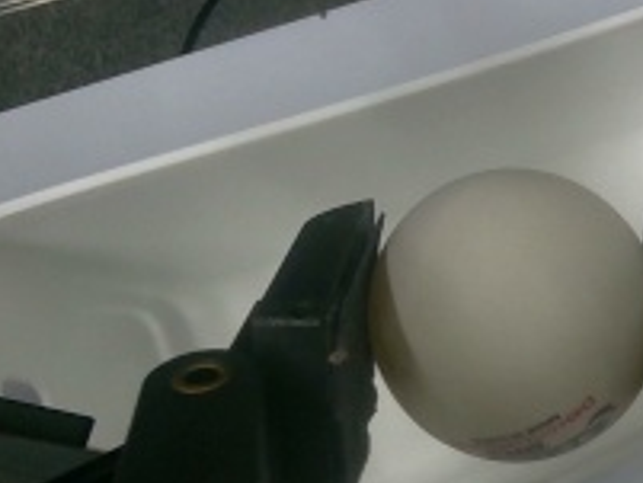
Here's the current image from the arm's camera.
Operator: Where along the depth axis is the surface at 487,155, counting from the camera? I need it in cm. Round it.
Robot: Around 22 centimeters
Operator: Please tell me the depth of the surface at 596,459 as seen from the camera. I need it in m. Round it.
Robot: Around 0.13 meters
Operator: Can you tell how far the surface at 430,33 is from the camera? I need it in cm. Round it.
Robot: Around 28 centimeters
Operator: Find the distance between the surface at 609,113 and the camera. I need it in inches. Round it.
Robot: Around 9 inches
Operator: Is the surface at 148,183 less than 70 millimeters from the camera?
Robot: Nope
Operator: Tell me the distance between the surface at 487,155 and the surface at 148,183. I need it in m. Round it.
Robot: Around 0.11 meters
